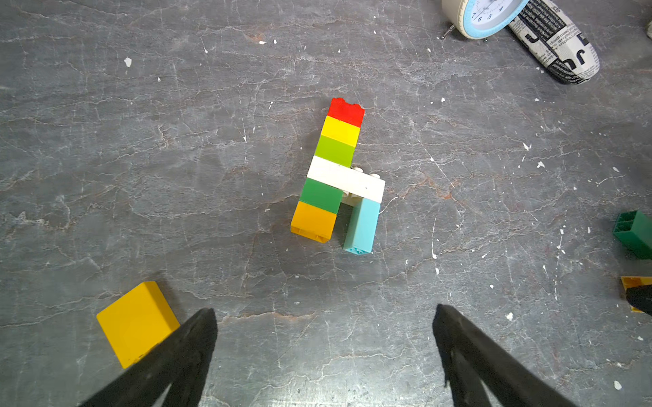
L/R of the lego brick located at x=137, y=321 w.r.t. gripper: Left
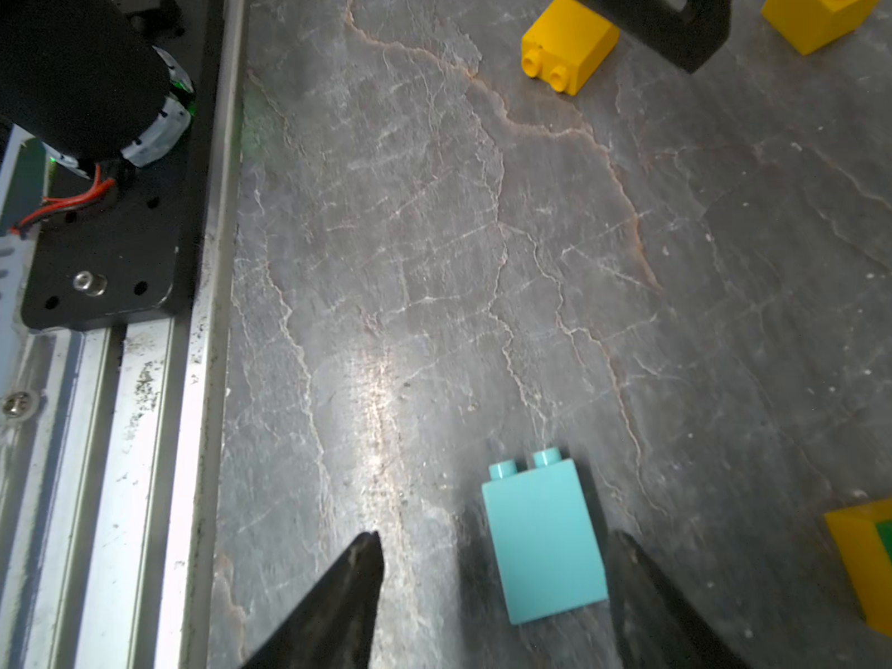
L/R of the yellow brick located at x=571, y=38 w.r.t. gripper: Right
